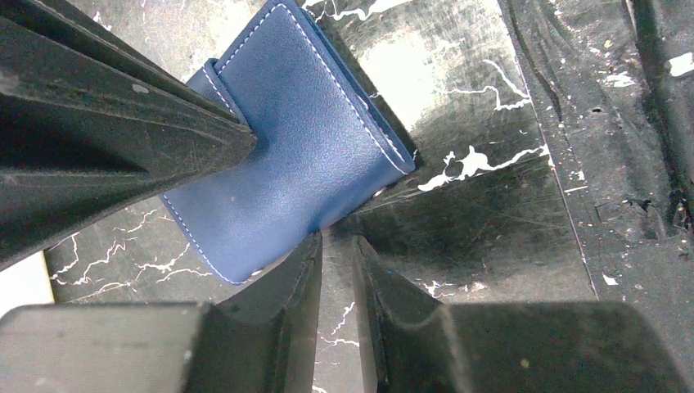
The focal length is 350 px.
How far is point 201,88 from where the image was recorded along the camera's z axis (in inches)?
5.61

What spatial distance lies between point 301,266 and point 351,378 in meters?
0.103

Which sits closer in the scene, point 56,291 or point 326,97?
point 326,97

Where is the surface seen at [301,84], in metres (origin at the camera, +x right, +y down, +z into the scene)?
(-0.014, -0.041, 0.127)

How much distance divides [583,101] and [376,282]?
0.311ft

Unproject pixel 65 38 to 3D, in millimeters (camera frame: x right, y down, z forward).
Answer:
(-68, -40, 86)

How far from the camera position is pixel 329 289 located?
0.543 ft

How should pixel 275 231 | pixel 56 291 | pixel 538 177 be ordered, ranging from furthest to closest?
pixel 56 291, pixel 275 231, pixel 538 177

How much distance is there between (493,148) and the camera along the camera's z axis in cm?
12.2

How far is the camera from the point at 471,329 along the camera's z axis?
0.032 meters

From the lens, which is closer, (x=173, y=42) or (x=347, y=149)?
(x=347, y=149)

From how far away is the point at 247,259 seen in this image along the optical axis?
0.156m

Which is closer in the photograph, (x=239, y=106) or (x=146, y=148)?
(x=146, y=148)

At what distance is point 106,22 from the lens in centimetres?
16.7

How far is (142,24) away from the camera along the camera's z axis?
160 mm

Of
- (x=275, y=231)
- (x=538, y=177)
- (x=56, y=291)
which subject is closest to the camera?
(x=538, y=177)

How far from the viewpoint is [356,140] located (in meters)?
0.123

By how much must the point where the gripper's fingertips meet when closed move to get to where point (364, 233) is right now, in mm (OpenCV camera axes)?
(13, -3, 1)

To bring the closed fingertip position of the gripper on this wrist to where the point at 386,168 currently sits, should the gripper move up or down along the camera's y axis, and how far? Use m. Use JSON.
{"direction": "up", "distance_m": 0.029}

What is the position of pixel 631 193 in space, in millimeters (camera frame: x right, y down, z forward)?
(101, -2, 121)

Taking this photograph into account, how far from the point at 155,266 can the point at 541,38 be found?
0.717 feet

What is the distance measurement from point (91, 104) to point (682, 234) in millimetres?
174

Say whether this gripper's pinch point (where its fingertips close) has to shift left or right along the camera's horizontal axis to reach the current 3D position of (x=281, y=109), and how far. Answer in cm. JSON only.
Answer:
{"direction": "left", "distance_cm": 2.0}

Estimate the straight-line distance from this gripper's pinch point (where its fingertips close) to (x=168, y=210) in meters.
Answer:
0.079

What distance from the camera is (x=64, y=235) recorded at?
0.310ft

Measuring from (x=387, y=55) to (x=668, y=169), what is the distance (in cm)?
10.0
